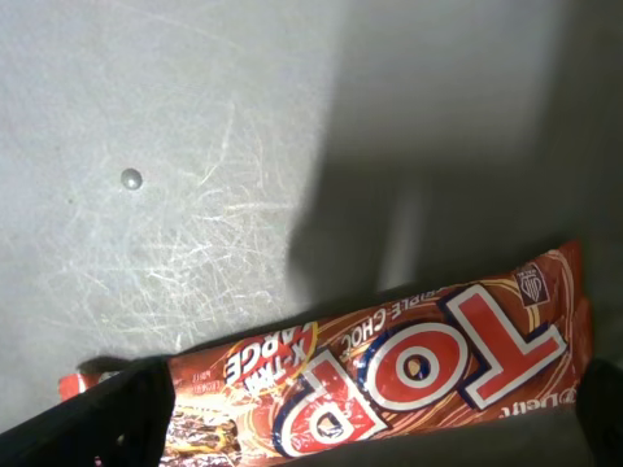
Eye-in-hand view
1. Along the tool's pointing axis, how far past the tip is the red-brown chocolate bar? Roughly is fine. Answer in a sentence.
Counting only the direction the gripper points, the red-brown chocolate bar is ahead of the jaw tips by 23 millimeters.
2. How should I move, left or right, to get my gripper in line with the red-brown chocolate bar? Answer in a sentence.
Measured against the claw, the red-brown chocolate bar lies left.
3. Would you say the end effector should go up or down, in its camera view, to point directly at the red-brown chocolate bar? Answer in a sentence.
Aiming the end effector at the red-brown chocolate bar requires, in the camera image, a move down.
